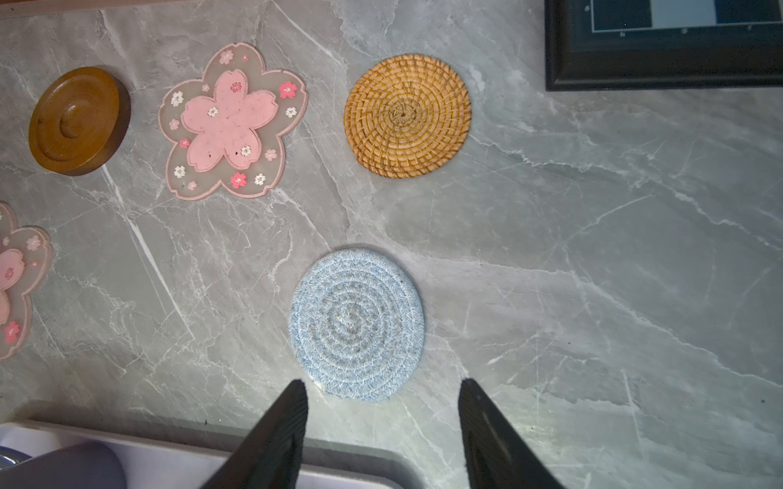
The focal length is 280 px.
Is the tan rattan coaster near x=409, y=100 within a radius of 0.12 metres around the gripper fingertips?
No
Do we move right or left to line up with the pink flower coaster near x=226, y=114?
I'm going with left.
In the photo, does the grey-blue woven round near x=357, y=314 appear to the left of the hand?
Yes
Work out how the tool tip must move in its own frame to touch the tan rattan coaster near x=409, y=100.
The fingertips will meet the tan rattan coaster near x=409, y=100 after a gripper-frame move of 1 inch right, 3 inches up and 8 inches forward.
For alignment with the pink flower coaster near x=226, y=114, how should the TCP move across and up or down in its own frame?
To center the pink flower coaster near x=226, y=114 on the tool axis, the gripper moves 6 inches left and 3 inches up.
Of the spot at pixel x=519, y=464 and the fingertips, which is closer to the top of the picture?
The fingertips are nearer the top of the picture than the spot at pixel x=519, y=464.
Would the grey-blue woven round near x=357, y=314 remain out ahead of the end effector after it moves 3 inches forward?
Yes
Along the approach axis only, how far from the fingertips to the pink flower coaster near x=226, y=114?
Looks like 9 inches.
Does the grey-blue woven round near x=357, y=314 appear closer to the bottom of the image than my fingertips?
No.
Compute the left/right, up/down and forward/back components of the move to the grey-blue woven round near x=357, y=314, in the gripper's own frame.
It's 1 inch to the left, 2 inches down and 4 inches forward in the gripper's frame.
